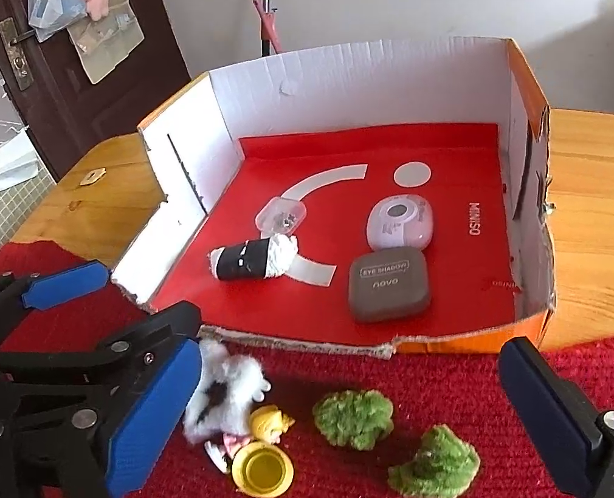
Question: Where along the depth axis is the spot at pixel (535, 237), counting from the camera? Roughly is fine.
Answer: Approximately 19 centimetres

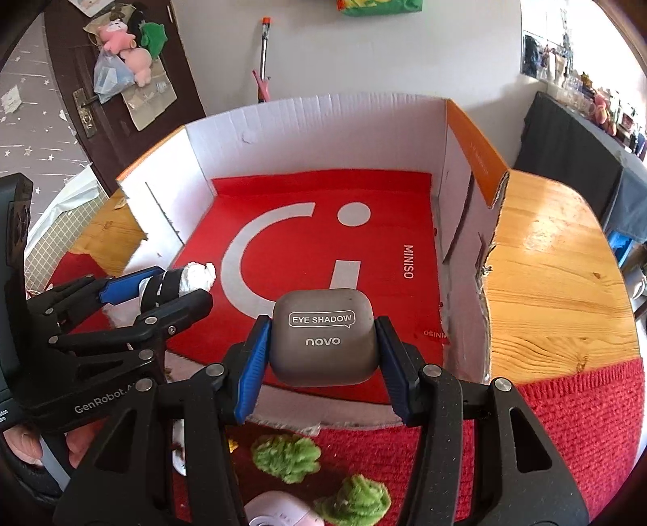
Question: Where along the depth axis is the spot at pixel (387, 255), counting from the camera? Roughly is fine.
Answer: Approximately 20 centimetres

